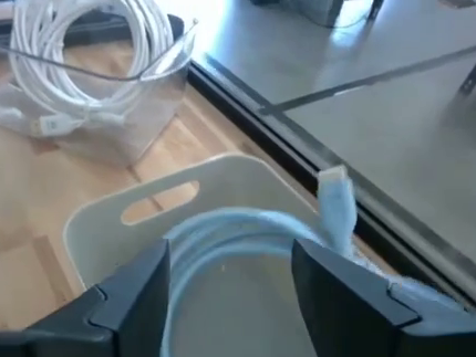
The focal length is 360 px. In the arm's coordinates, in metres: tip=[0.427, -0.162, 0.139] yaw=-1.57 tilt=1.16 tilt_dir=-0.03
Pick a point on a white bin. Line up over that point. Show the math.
White bin: pixel (242, 349)
Going straight down, the gripper lands: below the picture
Error right in the picture ~ 0.023 m
Error up in the picture ~ 0.034 m
Picture right, in the arm's axes = (cos(yaw), sin(yaw)) = (cos(-1.57), sin(-1.57)) = (0.001, -1.000)
Picture up, in the arm's axes = (-sin(yaw), cos(yaw)) = (1.000, 0.001)
Move = error right * picture right + error up * picture up = 0.023 * (0.001, -1.000) + 0.034 * (1.000, 0.001) = (0.034, -0.023) m
Target = tip + move = (0.427, -0.162) + (0.034, -0.023) = (0.461, -0.185) m
Length of the move = sqrt(0.034**2 + (-0.023)**2) = 0.041 m
Lined up to begin with (within 0.02 m)? 0.041 >= 0.02, so no
